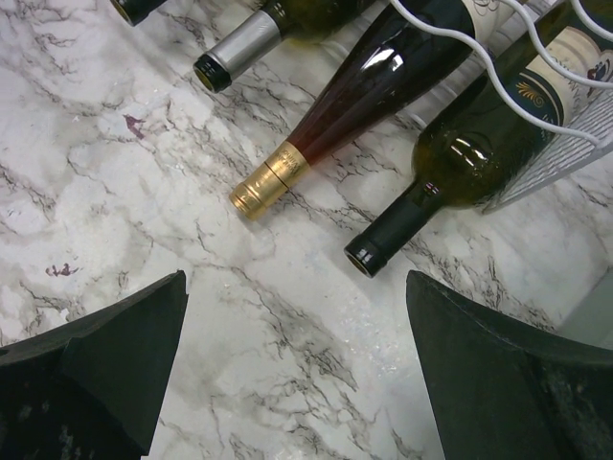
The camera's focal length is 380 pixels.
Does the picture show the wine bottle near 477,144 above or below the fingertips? above
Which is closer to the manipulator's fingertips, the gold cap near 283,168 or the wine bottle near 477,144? the gold cap
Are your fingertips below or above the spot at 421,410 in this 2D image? above
